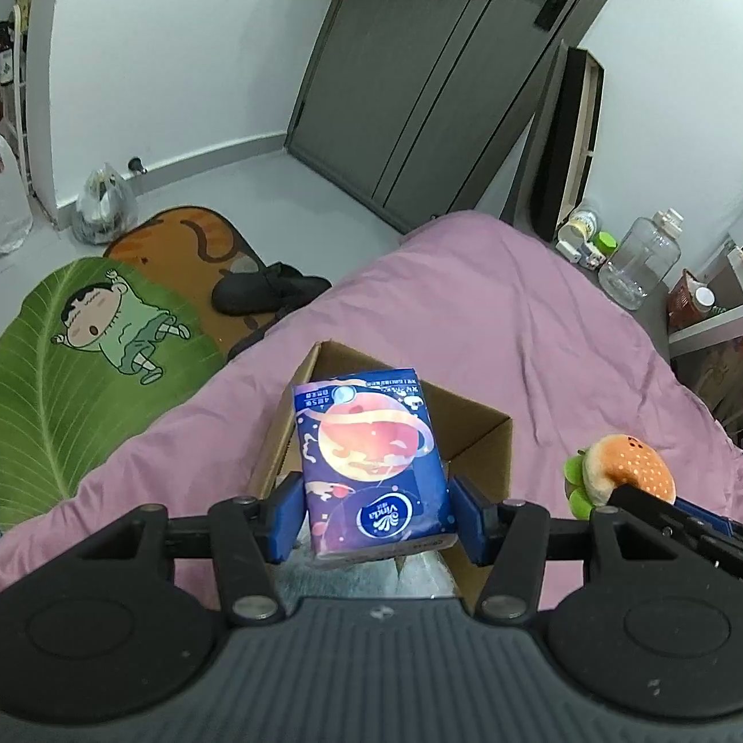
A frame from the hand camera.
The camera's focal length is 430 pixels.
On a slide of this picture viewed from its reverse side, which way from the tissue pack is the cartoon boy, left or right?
right

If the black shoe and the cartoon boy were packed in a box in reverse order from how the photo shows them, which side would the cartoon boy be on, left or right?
right

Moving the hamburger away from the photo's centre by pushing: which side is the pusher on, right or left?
left

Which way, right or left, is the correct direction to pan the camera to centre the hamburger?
right

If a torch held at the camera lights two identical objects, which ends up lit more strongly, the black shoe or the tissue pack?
the tissue pack

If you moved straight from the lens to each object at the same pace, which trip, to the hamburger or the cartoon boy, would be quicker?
the hamburger

